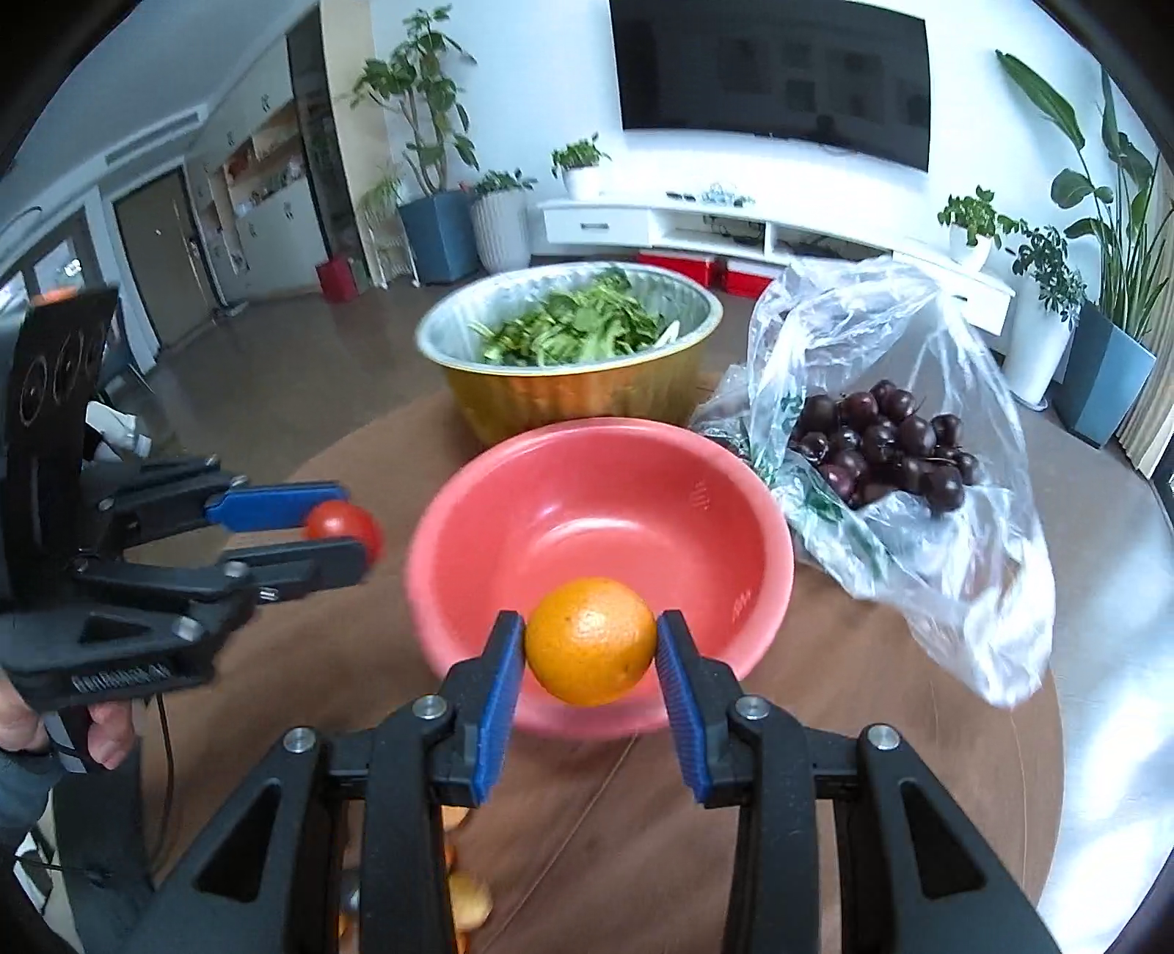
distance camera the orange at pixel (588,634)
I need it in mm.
Roughly 109 mm
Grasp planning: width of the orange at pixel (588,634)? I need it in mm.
Roughly 33 mm
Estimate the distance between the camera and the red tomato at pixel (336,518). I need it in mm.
Roughly 145 mm
